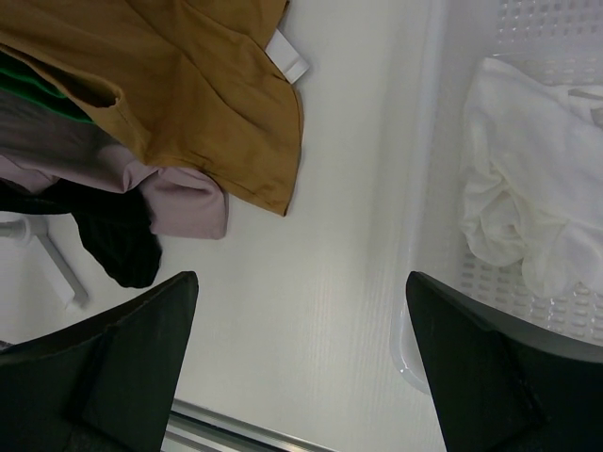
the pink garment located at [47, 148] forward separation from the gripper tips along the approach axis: 9.8 in
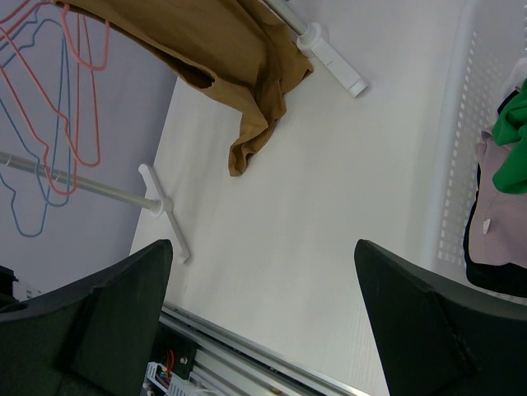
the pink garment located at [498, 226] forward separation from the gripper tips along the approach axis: 3.3 in
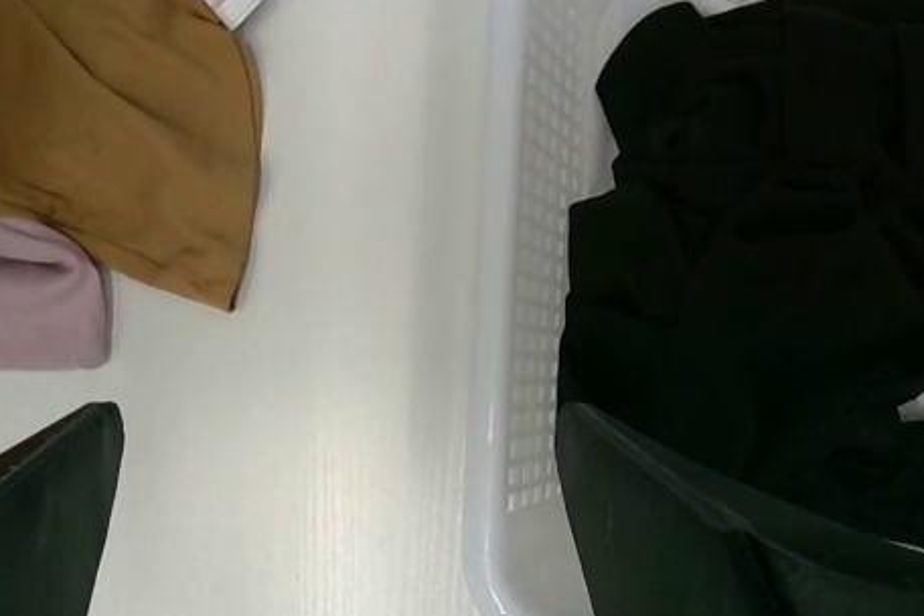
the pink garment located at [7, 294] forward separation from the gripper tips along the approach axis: 9.5 in
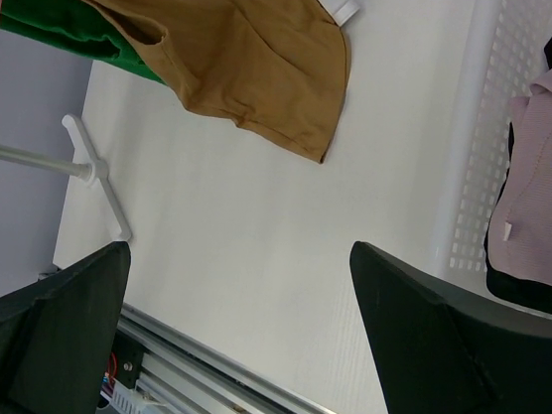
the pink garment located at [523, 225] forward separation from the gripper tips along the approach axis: 2.4 in
